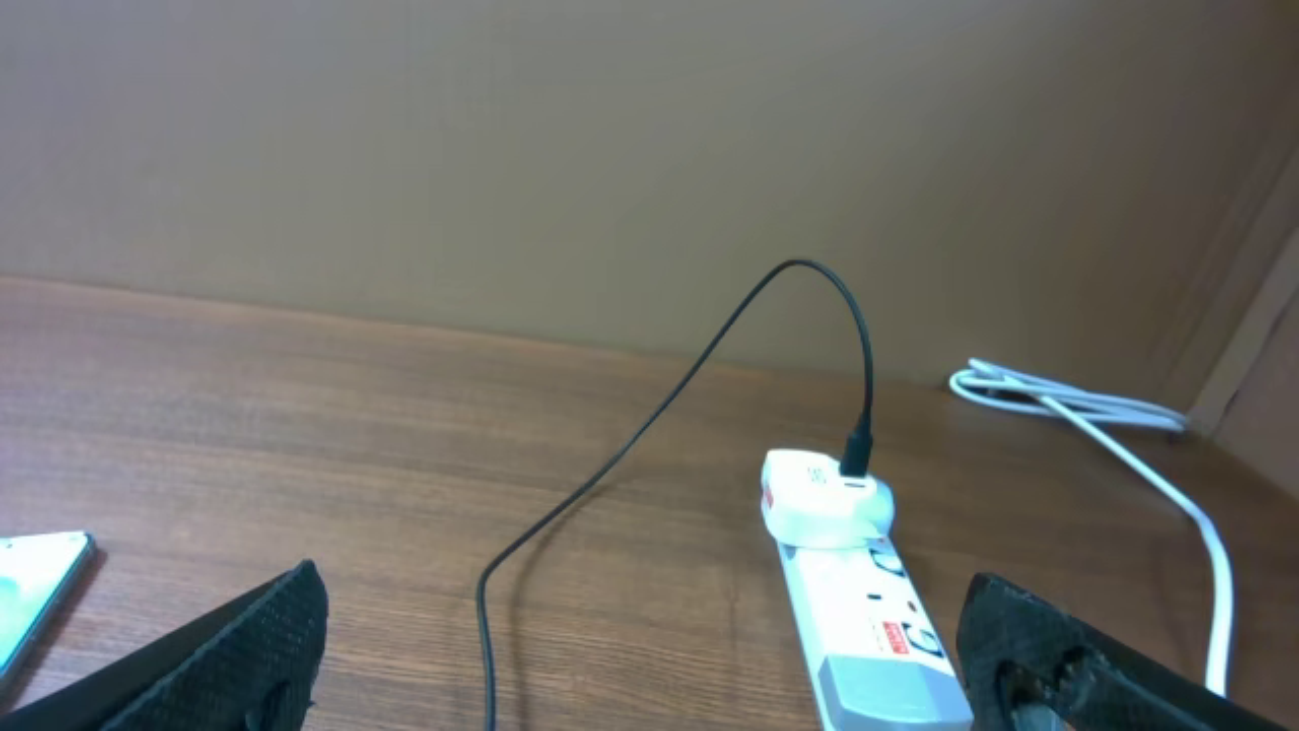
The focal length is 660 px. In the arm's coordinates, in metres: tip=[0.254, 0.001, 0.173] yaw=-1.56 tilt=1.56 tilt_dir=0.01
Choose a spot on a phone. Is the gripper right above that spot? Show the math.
Phone: at (43, 559)
Where the gripper would land: below the image
Gap right in the image ≈ -0.268 m
Gap up in the image ≈ 0.169 m
Image right, in the arm's axes = (cos(yaw), sin(yaw)) = (cos(-1.56), sin(-1.56)) = (0.011, -1.000)
Image up, in the arm's axes = (-sin(yaw), cos(yaw)) = (1.000, 0.011)
Move = gap right × image right + gap up × image up = -0.268 × (0.011, -1.000) + 0.169 × (1.000, 0.011) = (0.166, 0.270) m
Target = tip + move = (0.254, 0.001) + (0.166, 0.270) = (0.420, 0.271) m
Distance to move = √(0.166² + 0.270²) = 0.317 m
Lined up (within 0.02 m)? 0.317 ≥ 0.02, so no
